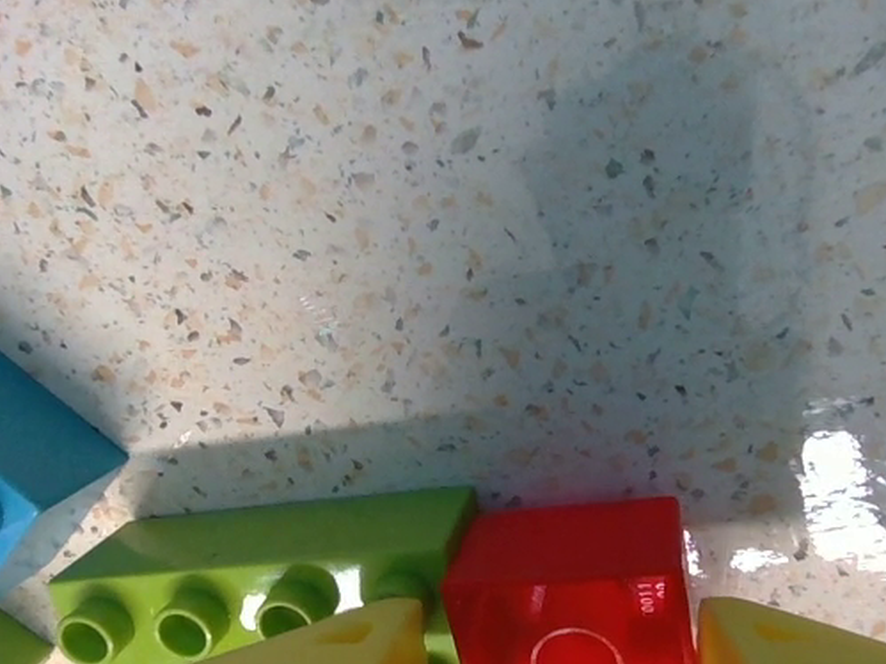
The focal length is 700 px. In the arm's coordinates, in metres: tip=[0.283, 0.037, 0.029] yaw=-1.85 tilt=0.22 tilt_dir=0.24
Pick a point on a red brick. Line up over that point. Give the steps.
Red brick: at (574, 624)
Going straight down, the gripper lands at: (559, 631)
Gap right in the image: about 0.002 m
Gap up in the image: about 0.001 m
Image right, in the arm's axes = (cos(yaw), sin(yaw)) = (cos(-1.85), sin(-1.85)) = (-0.276, -0.961)
Image up, in the arm's axes = (-sin(yaw), cos(yaw)) = (0.961, -0.276)
Move = gap right * image right + gap up * image up = 0.002 * (-0.276, -0.961) + 0.001 * (0.961, -0.276) = (0.000, -0.002) m
New position = tip + move = (0.283, 0.037) + (0.000, -0.002) = (0.283, 0.035) m
Length of the move = sqrt(0.000^2 + (-0.002)^2) = 0.002 m
Lined up before moving (within 0.02 m)? 0.002 < 0.02, so yes
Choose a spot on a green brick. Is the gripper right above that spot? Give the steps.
Green brick: at (245, 579)
Going straight down, the gripper lands at: (559, 631)
Gap right in the image: about -0.046 m
Gap up in the image: about 0.002 m
Image right, in the arm's axes = (cos(yaw), sin(yaw)) = (cos(-1.85), sin(-1.85)) = (-0.276, -0.961)
Image up, in the arm's axes = (-sin(yaw), cos(yaw)) = (0.961, -0.276)
Move = gap right * image right + gap up * image up = -0.046 * (-0.276, -0.961) + 0.002 * (0.961, -0.276) = (0.015, 0.044) m
New position = tip + move = (0.283, 0.037) + (0.015, 0.044) = (0.298, 0.081) m
Length of the move = sqrt(0.015^2 + 0.044^2) = 0.046 m
Lined up (within 0.02 m)? 0.046 >= 0.02, so no
